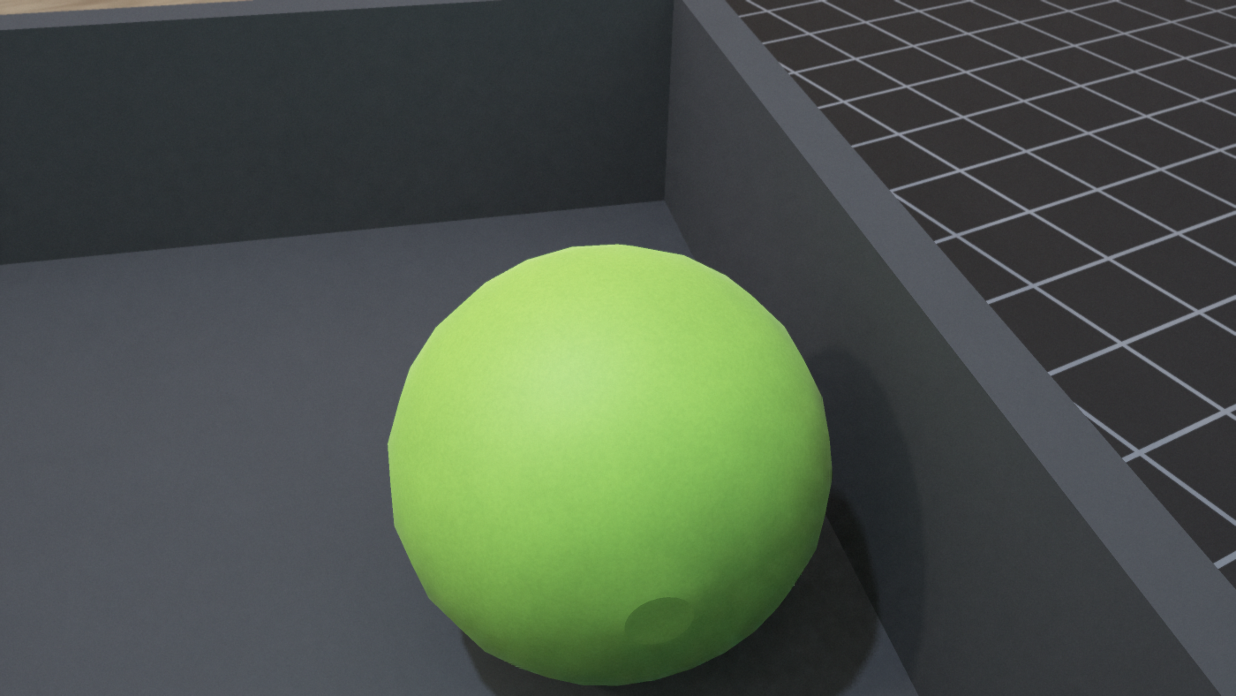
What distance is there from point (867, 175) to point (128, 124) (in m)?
0.213

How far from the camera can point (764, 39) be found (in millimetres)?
487

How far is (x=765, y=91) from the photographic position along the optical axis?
0.258 m

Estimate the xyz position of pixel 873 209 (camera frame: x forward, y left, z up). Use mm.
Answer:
(213, -52, 28)

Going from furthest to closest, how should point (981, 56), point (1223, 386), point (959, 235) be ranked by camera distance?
point (981, 56), point (959, 235), point (1223, 386)

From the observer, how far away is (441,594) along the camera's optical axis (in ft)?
0.578

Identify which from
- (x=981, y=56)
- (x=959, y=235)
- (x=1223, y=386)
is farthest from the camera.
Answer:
(x=981, y=56)

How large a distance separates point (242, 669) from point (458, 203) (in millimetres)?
176

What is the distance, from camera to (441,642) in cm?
21.4

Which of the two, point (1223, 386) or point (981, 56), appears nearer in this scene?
point (1223, 386)

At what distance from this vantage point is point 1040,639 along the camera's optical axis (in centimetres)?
16.0

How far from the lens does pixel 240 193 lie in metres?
0.325

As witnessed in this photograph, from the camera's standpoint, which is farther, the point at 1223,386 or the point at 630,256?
the point at 1223,386

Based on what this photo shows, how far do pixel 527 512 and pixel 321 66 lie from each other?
196 mm

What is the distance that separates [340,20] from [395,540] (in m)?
0.154

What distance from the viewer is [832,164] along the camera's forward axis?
228mm

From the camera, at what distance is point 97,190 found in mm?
315

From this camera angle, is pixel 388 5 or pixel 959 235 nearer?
pixel 388 5

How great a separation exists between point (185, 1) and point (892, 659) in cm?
63.2

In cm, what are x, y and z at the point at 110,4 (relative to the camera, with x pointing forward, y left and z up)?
(65.0, 31.4, 21.2)

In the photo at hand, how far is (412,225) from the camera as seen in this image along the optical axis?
34.4cm

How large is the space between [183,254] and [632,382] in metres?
0.219

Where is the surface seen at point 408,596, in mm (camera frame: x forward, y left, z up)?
(223, 45, -53)
